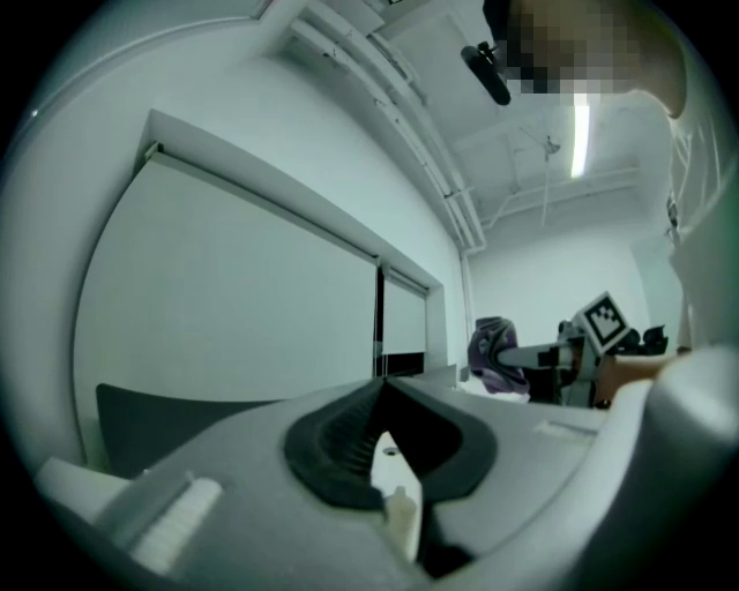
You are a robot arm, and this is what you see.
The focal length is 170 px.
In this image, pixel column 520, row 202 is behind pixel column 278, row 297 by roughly 1.62 m.
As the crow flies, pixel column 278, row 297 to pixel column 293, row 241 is 0.26 m.
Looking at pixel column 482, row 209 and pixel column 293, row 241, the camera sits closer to pixel column 293, row 241.
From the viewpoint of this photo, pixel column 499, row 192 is 2.31 m away.
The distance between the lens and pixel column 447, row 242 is 2.25 m.
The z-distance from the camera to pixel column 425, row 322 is 1.72 m.
